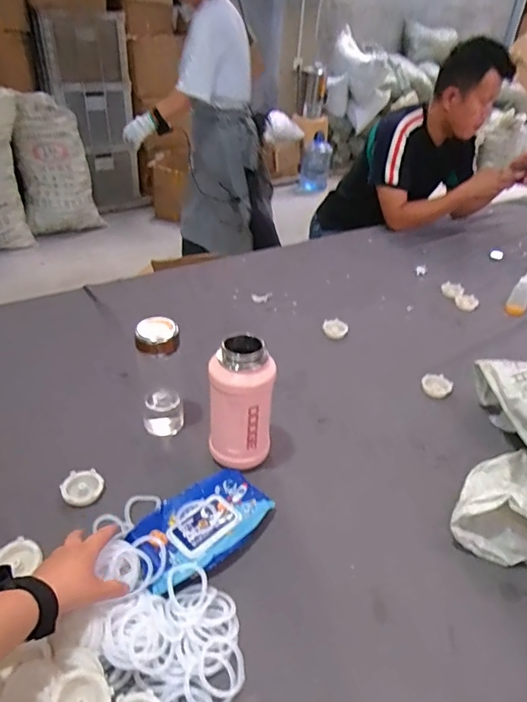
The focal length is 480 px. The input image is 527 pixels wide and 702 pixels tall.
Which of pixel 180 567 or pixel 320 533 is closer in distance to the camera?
pixel 180 567

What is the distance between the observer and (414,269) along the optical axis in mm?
1482

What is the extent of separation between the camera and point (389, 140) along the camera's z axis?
1.651 metres

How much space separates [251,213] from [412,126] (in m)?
0.939

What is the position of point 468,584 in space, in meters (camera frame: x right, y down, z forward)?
(0.271, 0.310, 0.629)

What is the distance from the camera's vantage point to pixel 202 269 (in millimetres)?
1355

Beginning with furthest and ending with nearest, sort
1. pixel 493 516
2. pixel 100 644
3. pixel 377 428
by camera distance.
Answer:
pixel 377 428 > pixel 493 516 > pixel 100 644

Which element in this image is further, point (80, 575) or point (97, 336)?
point (97, 336)

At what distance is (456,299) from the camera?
132.6 cm

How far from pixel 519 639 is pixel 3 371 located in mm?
1080

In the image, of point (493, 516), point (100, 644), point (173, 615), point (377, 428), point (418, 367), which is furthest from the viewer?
point (418, 367)

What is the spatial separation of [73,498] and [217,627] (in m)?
0.288

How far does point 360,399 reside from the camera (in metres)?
0.962

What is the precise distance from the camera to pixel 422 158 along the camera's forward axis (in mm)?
1826

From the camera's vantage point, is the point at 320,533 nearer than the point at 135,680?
No

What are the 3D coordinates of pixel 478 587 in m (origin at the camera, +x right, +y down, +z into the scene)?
(0.282, 0.312, 0.624)

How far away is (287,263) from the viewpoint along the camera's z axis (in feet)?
4.756

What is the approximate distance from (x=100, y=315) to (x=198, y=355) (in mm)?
298

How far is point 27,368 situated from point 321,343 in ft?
2.232

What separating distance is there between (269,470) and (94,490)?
273 millimetres

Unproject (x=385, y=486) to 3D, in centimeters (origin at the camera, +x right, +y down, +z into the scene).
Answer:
(19.7, 21.9, 77.5)

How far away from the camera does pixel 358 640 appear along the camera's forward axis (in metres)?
0.564

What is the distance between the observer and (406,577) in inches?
25.19
